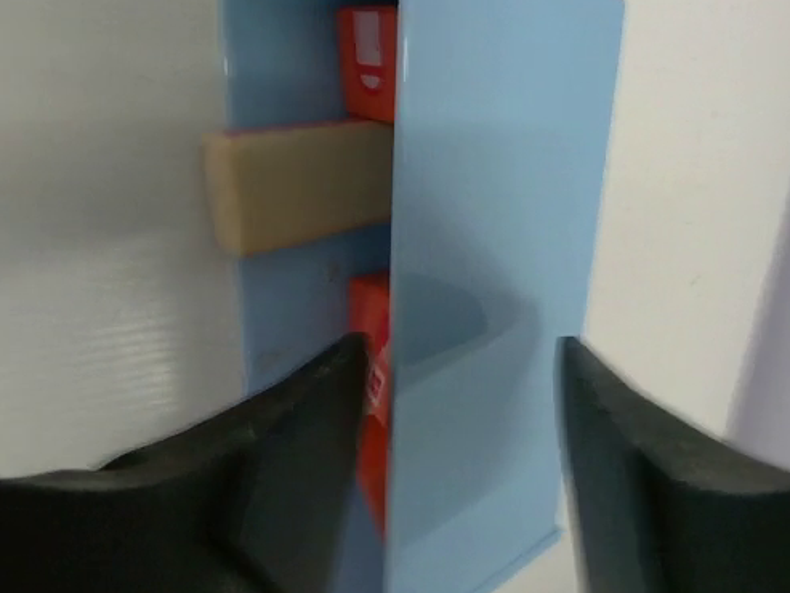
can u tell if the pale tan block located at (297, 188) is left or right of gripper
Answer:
left
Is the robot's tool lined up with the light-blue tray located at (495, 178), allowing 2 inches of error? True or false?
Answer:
true
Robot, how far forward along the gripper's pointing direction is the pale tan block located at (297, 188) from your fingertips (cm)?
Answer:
3.4 centimeters
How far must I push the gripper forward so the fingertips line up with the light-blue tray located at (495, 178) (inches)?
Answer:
0.6 inches
